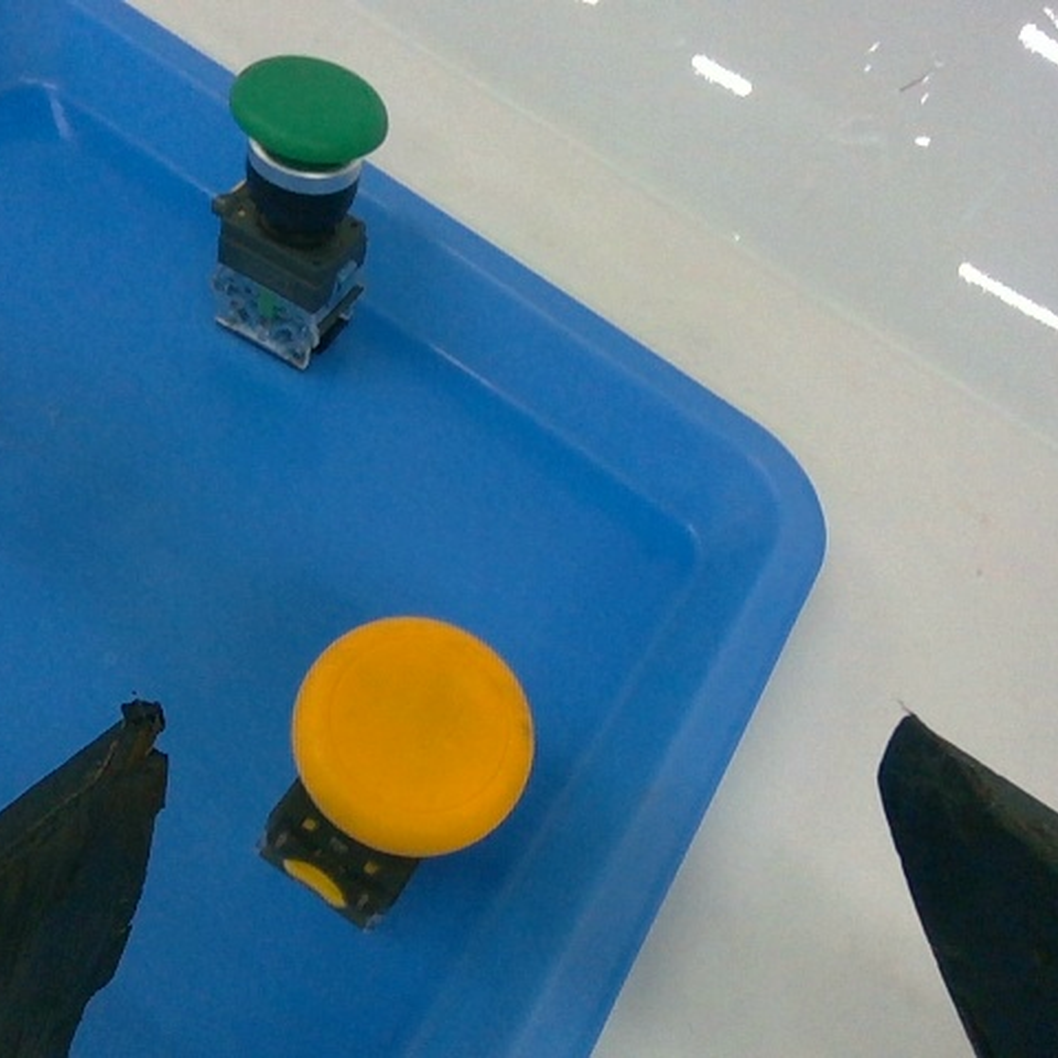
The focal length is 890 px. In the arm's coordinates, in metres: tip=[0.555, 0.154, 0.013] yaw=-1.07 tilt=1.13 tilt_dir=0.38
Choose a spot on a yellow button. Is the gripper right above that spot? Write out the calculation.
Yellow button: at (408, 752)
Going straight down, the gripper lands at: (445, 833)
Gap right in the image: about -0.005 m
Gap up in the image: about 0.011 m
Image right, in the arm's axes = (cos(yaw), sin(yaw)) = (cos(-1.07), sin(-1.07)) = (0.480, -0.877)
Image up, in the arm's axes = (-sin(yaw), cos(yaw)) = (0.877, 0.480)
Move = gap right * image right + gap up * image up = -0.005 * (0.480, -0.877) + 0.011 * (0.877, 0.480) = (0.007, 0.010) m
Target = tip + move = (0.555, 0.154) + (0.007, 0.010) = (0.562, 0.164) m
Length of the move = sqrt(0.007^2 + 0.010^2) = 0.012 m
Lined up (within 0.02 m)? 0.012 < 0.02, so yes
